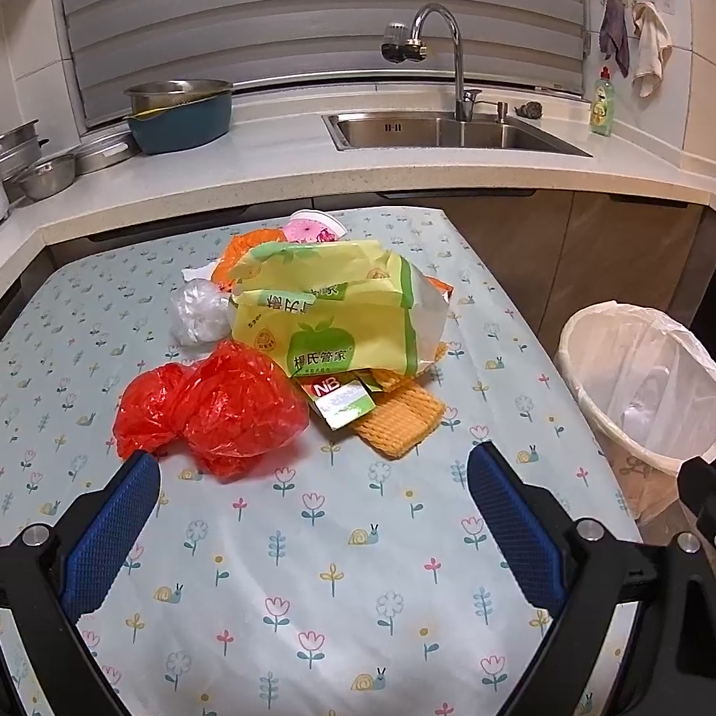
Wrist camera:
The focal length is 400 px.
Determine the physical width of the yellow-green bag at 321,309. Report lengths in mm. about 93mm
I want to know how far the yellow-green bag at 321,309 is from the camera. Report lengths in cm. about 27.2cm
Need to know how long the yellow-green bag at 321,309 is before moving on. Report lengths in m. about 0.153m
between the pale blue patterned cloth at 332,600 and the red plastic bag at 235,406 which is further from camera the red plastic bag
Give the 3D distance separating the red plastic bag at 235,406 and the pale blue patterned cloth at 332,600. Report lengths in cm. about 13.9cm
